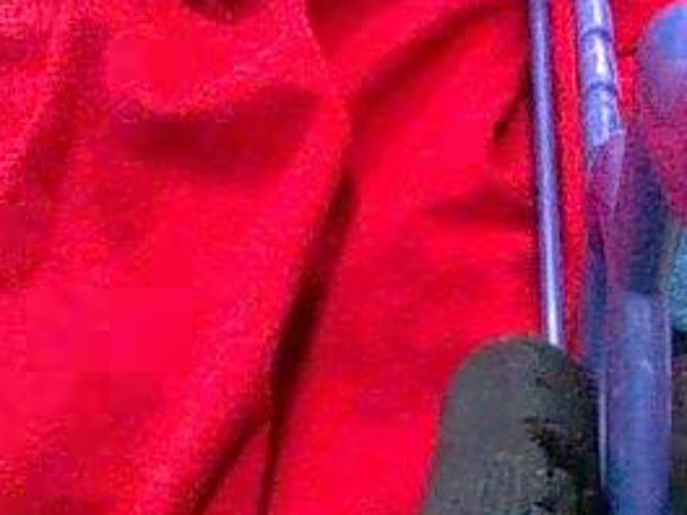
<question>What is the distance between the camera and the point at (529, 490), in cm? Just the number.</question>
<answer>6.4</answer>
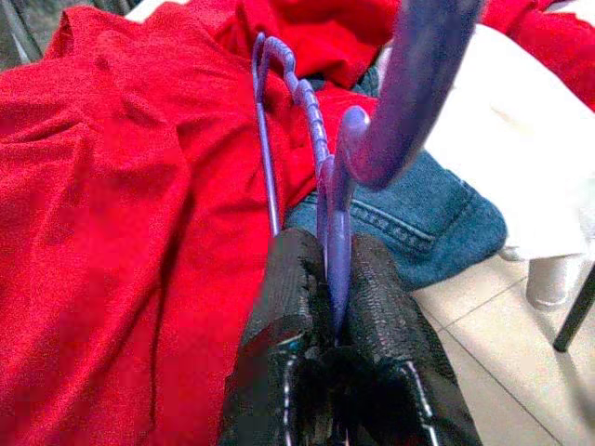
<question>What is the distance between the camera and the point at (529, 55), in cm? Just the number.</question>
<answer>30.4</answer>
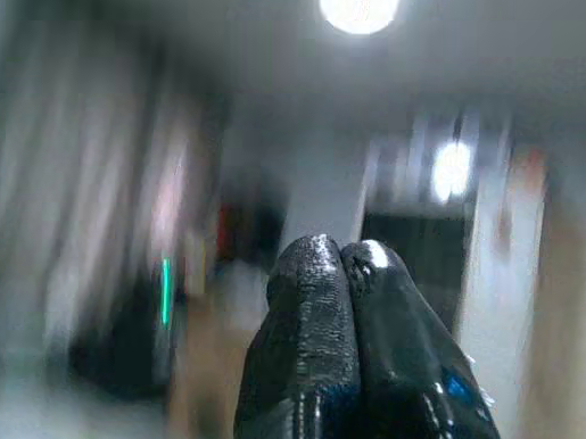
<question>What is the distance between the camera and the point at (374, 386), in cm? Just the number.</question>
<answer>6.1</answer>
